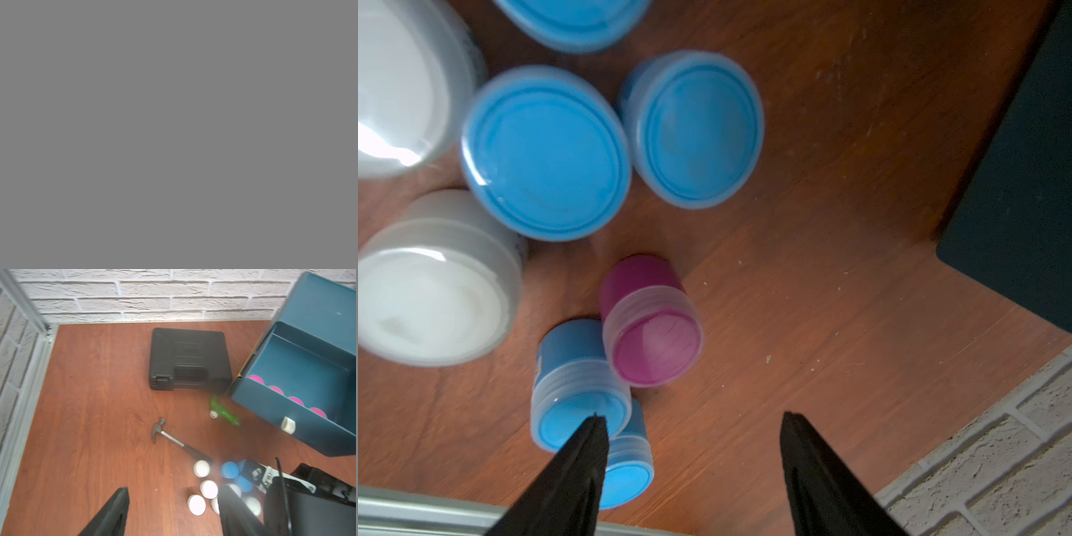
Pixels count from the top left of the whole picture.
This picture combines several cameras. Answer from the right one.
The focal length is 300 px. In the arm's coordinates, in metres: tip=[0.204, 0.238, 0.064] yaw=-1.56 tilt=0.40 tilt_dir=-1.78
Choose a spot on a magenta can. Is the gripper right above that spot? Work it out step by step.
Magenta can: pixel (653, 333)
Where the gripper would land: (680, 382)
Offset right in the image ≈ -0.007 m
Offset up in the image ≈ 0.023 m
Image right, in the arm's axes = (cos(yaw), sin(yaw)) = (cos(-1.56), sin(-1.56)) = (0.011, -1.000)
Image up, in the arm's axes = (-sin(yaw), cos(yaw)) = (1.000, 0.011)
Move = offset right × image right + offset up × image up = -0.007 × (0.011, -1.000) + 0.023 × (1.000, 0.011) = (0.023, 0.007) m
New position = tip + move = (0.204, 0.238) + (0.023, 0.007) = (0.227, 0.245) m
Length of the move = √(0.023² + 0.007²) = 0.024 m
Lined up (within 0.02 m)? 0.024 ≥ 0.02, so no
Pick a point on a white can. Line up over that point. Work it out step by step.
White can: pixel (421, 287)
Where the gripper would land: (680, 382)
Offset right in the image ≈ -0.058 m
Offset up in the image ≈ 0.053 m
Image right, in the arm's axes = (cos(yaw), sin(yaw)) = (cos(-1.56), sin(-1.56)) = (0.011, -1.000)
Image up, in the arm's axes = (-sin(yaw), cos(yaw)) = (1.000, 0.011)
Move = offset right × image right + offset up × image up = -0.058 × (0.011, -1.000) + 0.053 × (1.000, 0.011) = (0.052, 0.059) m
New position = tip + move = (0.204, 0.238) + (0.052, 0.059) = (0.256, 0.297) m
Length of the move = √(0.052² + 0.059²) = 0.079 m
Lined up to begin with (within 0.02 m)? 0.079 ≥ 0.02, so no
